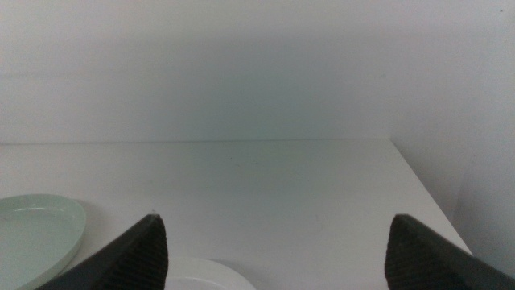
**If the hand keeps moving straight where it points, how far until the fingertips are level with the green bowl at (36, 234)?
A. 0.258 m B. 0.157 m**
A. 0.258 m

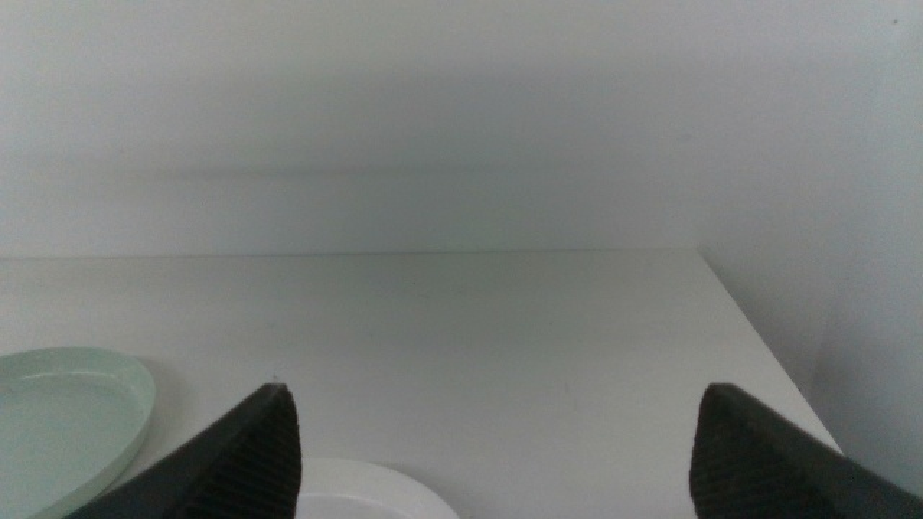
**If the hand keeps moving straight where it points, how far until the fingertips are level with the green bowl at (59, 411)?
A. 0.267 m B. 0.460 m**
A. 0.267 m

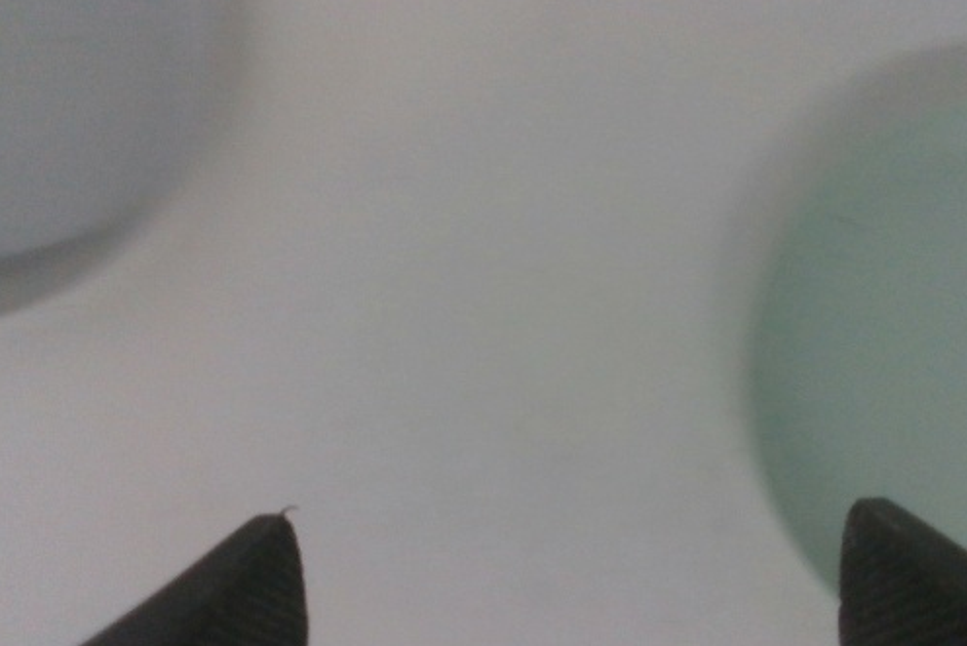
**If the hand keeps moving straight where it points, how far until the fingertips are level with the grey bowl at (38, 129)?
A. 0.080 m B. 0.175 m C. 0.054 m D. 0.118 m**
B. 0.175 m

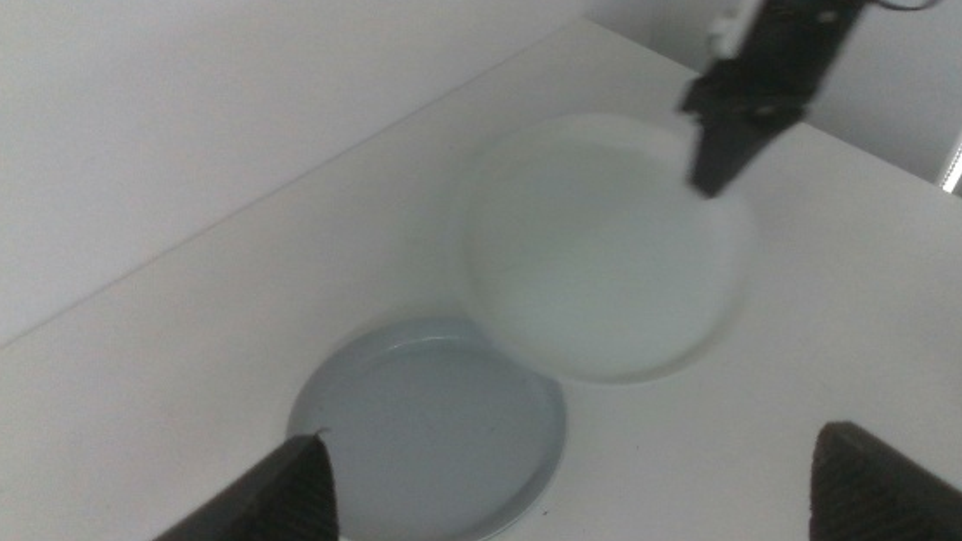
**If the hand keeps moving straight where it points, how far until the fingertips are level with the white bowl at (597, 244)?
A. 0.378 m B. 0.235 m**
A. 0.378 m

